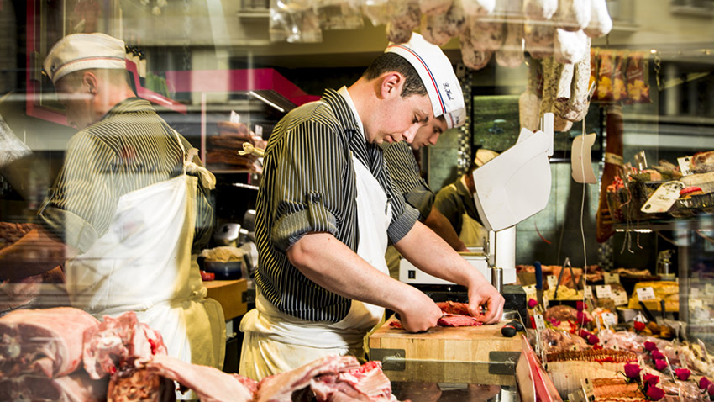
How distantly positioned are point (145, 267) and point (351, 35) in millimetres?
1018

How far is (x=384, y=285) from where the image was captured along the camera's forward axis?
1.74 meters

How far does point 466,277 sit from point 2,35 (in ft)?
6.05

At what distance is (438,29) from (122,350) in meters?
1.19

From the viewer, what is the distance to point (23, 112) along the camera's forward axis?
154 centimetres

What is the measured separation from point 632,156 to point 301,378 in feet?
19.0

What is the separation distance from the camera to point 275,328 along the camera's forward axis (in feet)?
6.43

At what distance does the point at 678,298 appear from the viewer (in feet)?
14.6

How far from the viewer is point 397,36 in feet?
5.57

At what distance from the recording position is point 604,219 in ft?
16.3

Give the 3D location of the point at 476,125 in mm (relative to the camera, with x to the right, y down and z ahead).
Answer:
(1252, -786, 5961)

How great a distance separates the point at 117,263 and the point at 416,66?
1175mm

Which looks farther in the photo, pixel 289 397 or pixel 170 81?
pixel 170 81

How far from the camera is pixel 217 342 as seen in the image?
248cm

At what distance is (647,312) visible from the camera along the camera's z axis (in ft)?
14.8

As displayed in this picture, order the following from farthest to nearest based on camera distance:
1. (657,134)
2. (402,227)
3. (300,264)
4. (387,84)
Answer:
(657,134) → (402,227) → (387,84) → (300,264)

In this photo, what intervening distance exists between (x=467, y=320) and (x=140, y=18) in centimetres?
153

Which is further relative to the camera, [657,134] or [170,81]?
[657,134]

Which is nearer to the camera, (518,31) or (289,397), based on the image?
(289,397)

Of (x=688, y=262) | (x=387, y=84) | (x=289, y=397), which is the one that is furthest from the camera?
(x=688, y=262)

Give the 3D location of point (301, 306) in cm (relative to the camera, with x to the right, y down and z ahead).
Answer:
(-19, 35, 189)

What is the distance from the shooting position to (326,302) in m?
1.90

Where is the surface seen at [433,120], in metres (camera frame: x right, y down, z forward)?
(0.49, -0.52, 3.67)
